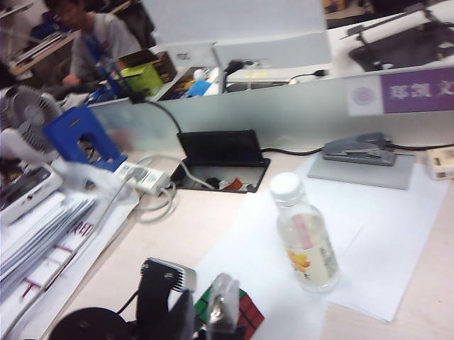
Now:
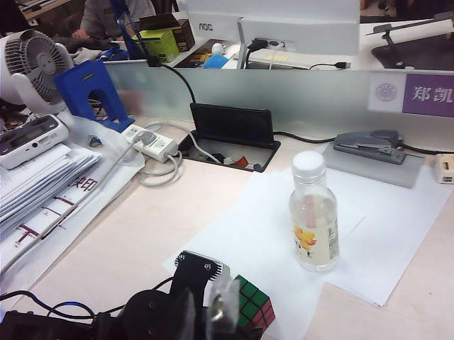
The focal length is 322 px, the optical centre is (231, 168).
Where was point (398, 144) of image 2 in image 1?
[386, 145]
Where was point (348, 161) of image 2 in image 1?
[339, 170]
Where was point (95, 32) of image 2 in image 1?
[85, 74]
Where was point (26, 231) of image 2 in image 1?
[29, 284]
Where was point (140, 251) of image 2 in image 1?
hidden
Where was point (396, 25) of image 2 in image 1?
[368, 25]
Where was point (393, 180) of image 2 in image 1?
[386, 183]
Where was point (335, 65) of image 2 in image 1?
[314, 74]
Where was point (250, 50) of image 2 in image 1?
[227, 73]
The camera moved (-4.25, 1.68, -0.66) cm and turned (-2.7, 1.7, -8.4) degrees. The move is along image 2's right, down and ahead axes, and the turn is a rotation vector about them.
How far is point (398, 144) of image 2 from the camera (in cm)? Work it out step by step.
Same point in image 1: (386, 145)
Lens distortion: small
With the camera's turn undone = (386, 145) rotated by (2.7, -1.7, 8.4) degrees = (378, 152)
Parallax in x = 378 − 398 = -20 px
Pixels from centre = 378 − 231 = 147 px
Depth = (focal length × move right − pixels from centre × move ahead) / parallax = (322 × (-4.25) − 147 × (-0.66)) / (-20) = (-1368.5 − (-97.02)) / (-20) = -1271.48 / (-20) = 63.6 cm
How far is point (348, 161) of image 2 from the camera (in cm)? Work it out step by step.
Same point in image 1: (339, 170)
Lens distortion: small
With the camera's turn undone = (339, 170) rotated by (2.7, -1.7, 8.4) degrees = (328, 170)
Parallax in x = 328 − 348 = -20 px
Pixels from centre = 328 − 231 = 97 px
Depth = (focal length × move right − pixels from centre × move ahead) / parallax = (322 × (-4.25) − 97 × (-0.66)) / (-20) = (-1368.5 − (-64.02)) / (-20) = -1304.48 / (-20) = 65.2 cm
